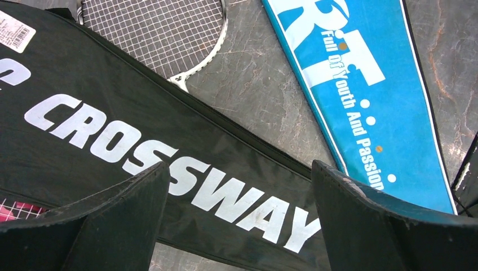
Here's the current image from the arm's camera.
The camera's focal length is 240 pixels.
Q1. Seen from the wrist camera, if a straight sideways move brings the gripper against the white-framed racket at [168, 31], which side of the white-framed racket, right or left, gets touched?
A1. right

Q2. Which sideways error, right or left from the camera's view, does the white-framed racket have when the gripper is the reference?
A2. left

